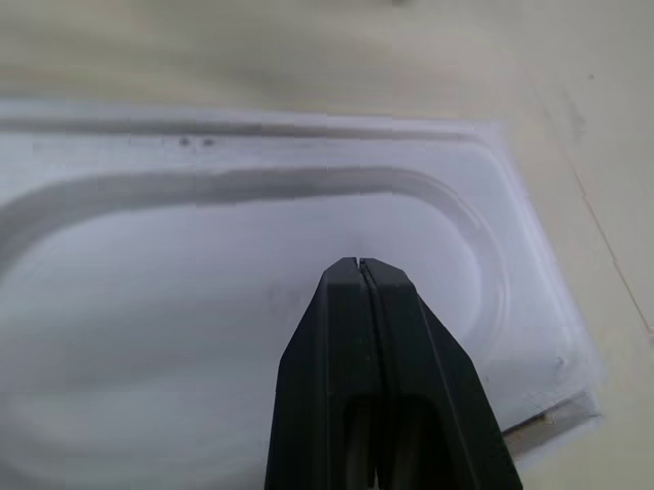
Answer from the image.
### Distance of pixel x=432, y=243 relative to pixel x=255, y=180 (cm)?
5.7 centimeters

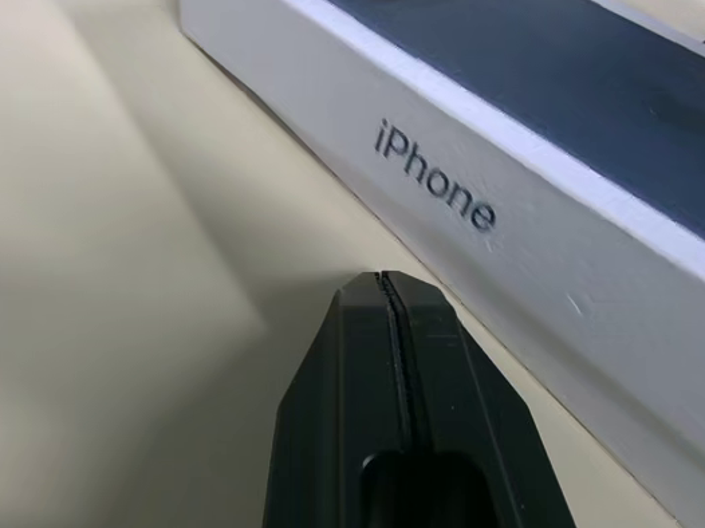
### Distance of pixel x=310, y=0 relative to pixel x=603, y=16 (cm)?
8.8 centimeters

